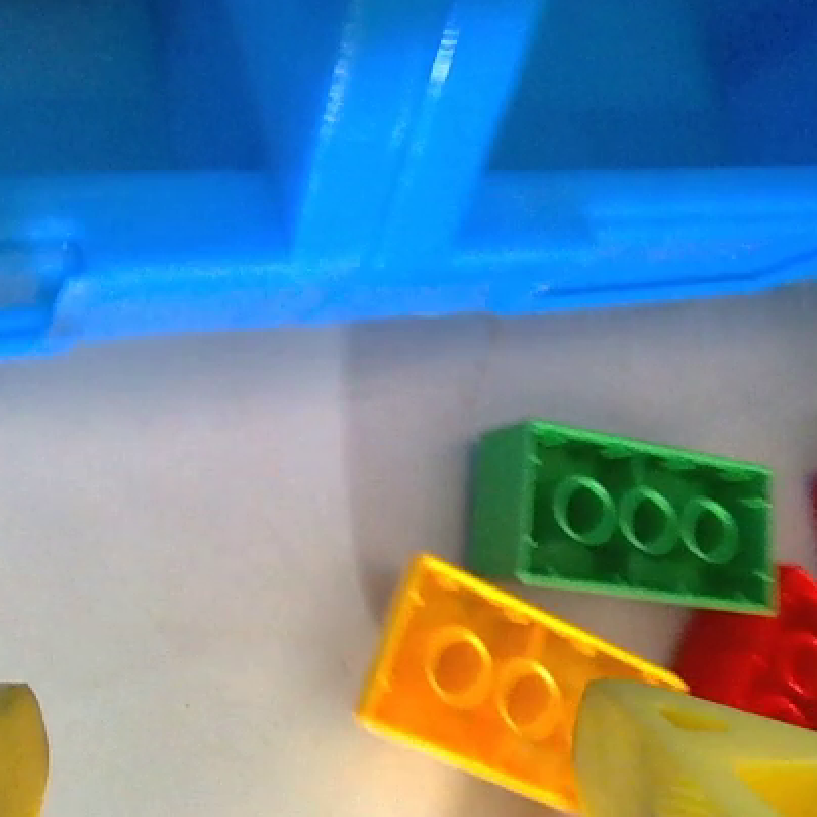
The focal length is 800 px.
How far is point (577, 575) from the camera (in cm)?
15.8
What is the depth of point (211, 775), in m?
0.15
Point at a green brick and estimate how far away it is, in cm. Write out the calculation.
Location: (581, 508)
Endpoints: (474, 494), (769, 534)
Span in the image = sqrt((769 - 474)^2 + (534 - 494)^2) = 298 px
Actual span ≈ 6.6 cm
Distance = focal length * actual span / span in the image = 800 * 6.6 / 298 = 17.7 cm
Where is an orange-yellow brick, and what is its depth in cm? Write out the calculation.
Location: (478, 680)
Endpoints: (476, 773), (552, 617)
Span in the image = sqrt((552 - 476)^2 + (773 - 617)^2) = 174 px
Actual span ≈ 3.2 cm
Distance = focal length * actual span / span in the image = 800 * 3.2 / 174 = 14.7 cm
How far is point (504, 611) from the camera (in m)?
0.15
